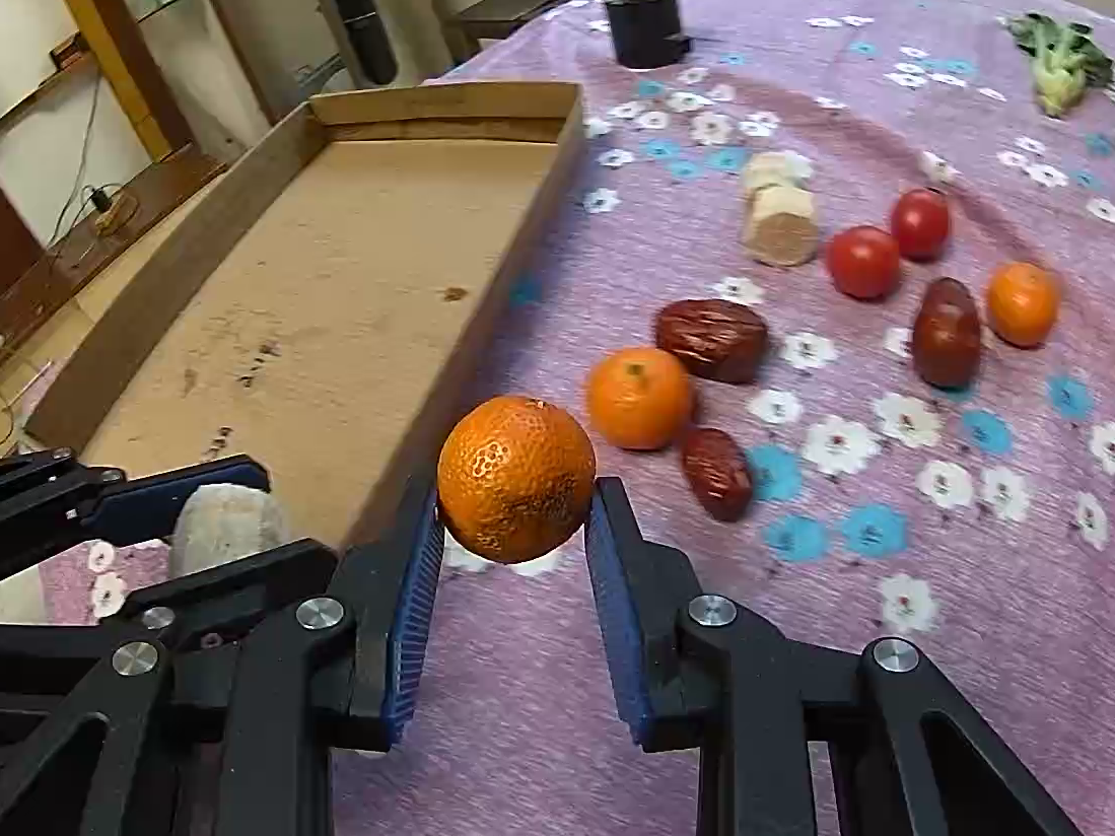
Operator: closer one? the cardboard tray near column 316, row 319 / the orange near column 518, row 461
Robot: orange
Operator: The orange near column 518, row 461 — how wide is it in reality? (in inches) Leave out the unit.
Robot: 1.1
